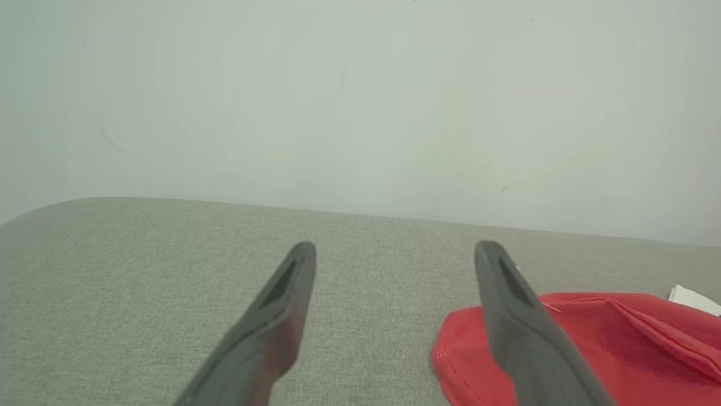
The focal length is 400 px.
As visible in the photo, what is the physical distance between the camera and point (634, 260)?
1.350 feet

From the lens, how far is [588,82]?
1.865 feet

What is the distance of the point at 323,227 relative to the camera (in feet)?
1.348

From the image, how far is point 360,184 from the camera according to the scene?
0.616m

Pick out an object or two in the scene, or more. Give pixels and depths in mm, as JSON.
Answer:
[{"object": "garment", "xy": [653, 374], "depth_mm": 221}]

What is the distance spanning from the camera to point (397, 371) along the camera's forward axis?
0.775 ft

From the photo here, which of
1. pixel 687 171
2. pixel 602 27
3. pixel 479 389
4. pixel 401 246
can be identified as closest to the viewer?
pixel 479 389

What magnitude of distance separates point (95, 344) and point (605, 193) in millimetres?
697

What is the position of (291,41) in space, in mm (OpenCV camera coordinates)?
(-90, -212, 548)

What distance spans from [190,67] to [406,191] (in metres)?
0.344

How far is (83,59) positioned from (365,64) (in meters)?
0.371

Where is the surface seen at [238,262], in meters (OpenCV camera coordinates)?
(-0.101, 0.050, 0.335)

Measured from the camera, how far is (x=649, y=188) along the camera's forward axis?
0.626 meters

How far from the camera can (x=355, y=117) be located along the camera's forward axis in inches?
22.90

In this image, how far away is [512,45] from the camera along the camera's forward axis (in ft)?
1.812

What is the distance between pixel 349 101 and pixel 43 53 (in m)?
0.403

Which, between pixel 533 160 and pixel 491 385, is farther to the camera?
pixel 533 160

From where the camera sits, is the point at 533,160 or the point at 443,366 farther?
the point at 533,160
